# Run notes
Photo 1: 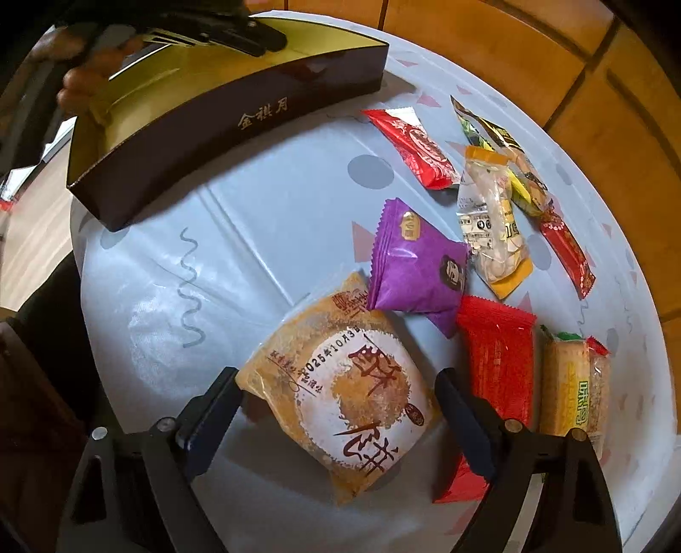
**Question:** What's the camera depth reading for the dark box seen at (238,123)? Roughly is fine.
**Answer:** 137 mm.

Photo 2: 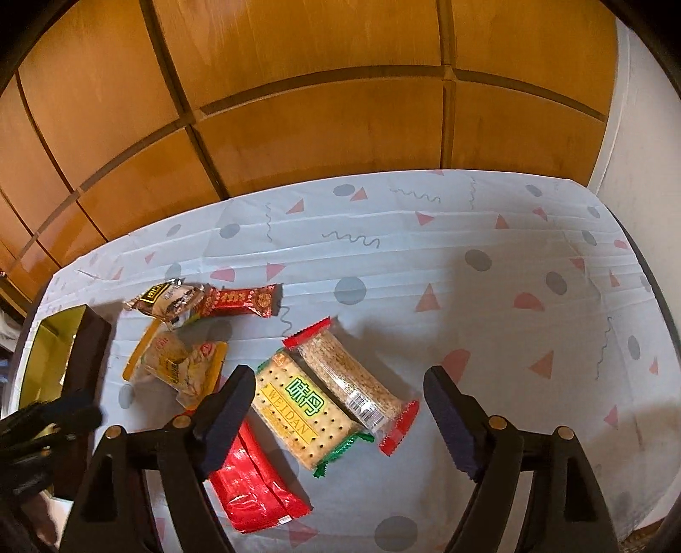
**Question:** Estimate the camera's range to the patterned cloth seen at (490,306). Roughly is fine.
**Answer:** 213 mm.

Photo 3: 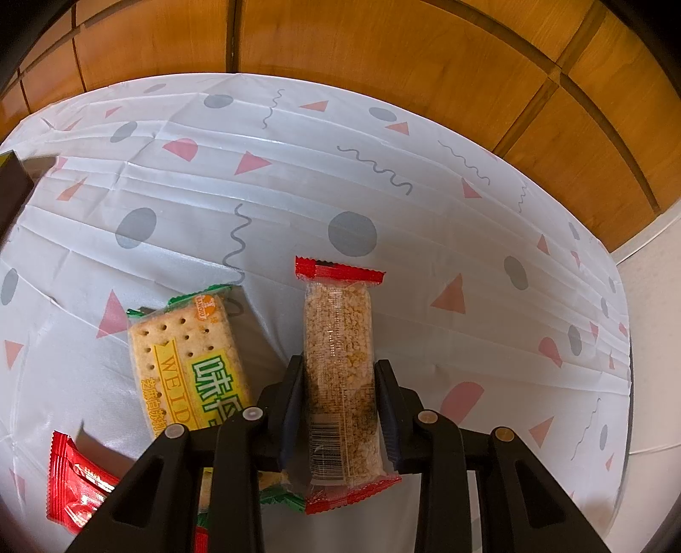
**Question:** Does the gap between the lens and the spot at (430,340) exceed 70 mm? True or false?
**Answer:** True.

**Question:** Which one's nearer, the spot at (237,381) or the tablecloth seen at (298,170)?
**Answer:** The spot at (237,381).

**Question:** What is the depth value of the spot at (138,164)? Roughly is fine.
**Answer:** 135 mm.

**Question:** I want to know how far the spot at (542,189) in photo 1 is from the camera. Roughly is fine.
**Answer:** 137 mm.

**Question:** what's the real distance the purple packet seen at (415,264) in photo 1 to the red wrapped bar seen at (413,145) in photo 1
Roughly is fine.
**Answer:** 97 mm.

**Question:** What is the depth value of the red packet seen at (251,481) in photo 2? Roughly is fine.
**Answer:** 147 mm.

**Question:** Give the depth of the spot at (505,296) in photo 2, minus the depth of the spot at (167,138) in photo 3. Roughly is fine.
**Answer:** 66 mm.

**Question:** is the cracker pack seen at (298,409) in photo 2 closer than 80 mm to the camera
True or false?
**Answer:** False.

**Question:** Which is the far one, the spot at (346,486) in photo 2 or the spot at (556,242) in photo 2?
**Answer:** The spot at (556,242) in photo 2.

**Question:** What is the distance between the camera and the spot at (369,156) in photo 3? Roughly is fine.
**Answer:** 184 mm.

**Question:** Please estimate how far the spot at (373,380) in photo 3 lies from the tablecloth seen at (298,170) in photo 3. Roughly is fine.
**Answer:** 139 mm.

